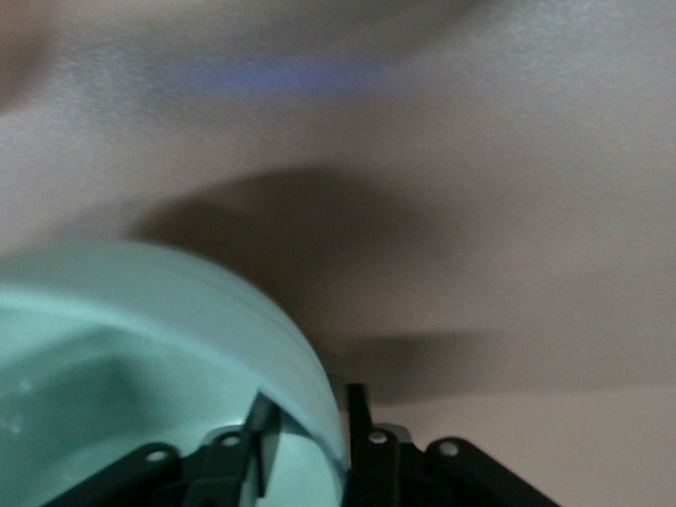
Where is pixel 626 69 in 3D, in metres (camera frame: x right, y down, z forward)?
(0.073, -0.048, 0.104)

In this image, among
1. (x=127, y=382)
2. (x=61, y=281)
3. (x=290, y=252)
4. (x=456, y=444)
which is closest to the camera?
(x=61, y=281)

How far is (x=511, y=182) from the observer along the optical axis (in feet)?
0.39

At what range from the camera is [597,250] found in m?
0.13

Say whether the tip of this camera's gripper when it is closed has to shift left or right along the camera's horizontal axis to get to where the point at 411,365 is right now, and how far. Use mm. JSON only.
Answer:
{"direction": "right", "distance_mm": 38}

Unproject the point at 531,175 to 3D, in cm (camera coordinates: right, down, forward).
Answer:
(5.6, -2.3, 11.8)

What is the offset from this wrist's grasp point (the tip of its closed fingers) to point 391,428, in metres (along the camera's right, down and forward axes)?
(0.032, 0.012, 0.005)

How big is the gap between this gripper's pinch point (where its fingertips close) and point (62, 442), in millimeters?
103

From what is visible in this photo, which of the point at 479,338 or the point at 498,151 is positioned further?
the point at 479,338

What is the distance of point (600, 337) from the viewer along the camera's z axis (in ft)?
0.46

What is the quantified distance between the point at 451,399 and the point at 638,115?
0.11 metres

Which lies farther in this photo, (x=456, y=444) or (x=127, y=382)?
(x=127, y=382)

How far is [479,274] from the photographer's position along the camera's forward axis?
134mm

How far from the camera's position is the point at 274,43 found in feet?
0.36

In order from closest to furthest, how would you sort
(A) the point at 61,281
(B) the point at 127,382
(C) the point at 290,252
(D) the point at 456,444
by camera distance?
1. (A) the point at 61,281
2. (D) the point at 456,444
3. (C) the point at 290,252
4. (B) the point at 127,382

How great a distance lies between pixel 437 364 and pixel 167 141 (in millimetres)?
122

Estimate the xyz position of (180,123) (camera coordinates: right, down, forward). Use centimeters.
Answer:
(-4.9, -4.0, 12.3)

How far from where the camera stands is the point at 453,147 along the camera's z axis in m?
0.12

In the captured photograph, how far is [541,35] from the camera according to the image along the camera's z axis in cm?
10.2

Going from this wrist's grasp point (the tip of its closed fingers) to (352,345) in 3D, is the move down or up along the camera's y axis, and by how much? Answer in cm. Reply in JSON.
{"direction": "up", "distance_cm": 2.6}

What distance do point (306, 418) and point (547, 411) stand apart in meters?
0.11

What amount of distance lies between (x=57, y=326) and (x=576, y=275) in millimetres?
182

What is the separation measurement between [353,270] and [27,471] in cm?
15.1

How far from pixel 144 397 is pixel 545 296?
0.16m

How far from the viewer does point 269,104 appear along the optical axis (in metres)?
0.12

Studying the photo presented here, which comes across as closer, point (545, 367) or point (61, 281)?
point (61, 281)

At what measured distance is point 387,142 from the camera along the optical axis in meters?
0.12
